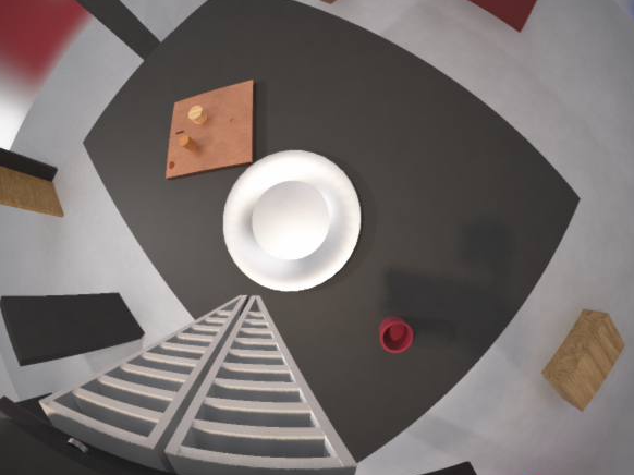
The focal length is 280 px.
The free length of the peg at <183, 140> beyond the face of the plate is 3.0 cm.
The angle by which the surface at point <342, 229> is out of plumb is 76 degrees.
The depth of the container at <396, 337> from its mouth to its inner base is 4.4 cm.
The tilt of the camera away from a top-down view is 10 degrees.
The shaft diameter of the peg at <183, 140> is 2.2 cm.
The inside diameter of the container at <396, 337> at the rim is 3.9 cm.
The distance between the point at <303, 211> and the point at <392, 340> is 24.5 cm.
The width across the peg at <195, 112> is 3.1 cm.
